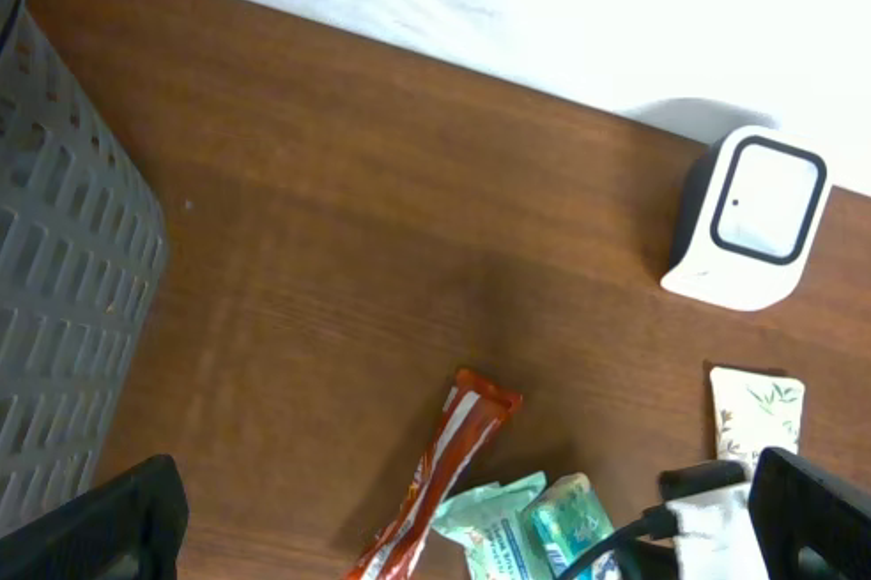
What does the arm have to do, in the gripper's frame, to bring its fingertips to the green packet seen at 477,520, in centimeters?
right 0.3, then down 25.4, then forward 21.6

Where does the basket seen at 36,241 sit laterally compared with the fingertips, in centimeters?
left 19.2

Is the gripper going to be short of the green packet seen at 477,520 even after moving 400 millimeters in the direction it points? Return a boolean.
false

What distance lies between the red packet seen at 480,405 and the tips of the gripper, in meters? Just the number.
0.350

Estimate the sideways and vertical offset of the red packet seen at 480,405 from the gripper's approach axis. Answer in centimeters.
right 0.6, then down 20.6

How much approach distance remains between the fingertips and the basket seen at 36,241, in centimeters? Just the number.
16.2

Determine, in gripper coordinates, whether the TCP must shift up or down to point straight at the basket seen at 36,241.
down

